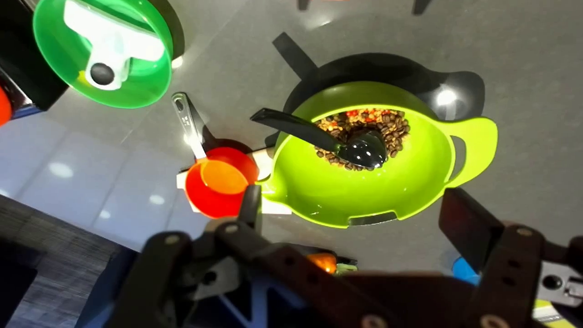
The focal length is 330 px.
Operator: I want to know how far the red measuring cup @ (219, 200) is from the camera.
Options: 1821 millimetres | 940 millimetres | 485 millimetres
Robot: 485 millimetres
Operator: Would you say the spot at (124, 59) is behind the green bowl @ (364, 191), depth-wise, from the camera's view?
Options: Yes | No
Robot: No
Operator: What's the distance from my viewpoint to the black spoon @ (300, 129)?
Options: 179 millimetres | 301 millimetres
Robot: 301 millimetres
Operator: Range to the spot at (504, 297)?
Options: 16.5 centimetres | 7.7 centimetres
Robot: 7.7 centimetres
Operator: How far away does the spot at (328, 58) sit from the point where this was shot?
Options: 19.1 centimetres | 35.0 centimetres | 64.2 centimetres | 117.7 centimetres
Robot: 35.0 centimetres
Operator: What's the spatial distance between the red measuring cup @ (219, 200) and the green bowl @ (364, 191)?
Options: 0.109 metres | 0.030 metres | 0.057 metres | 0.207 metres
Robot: 0.207 metres
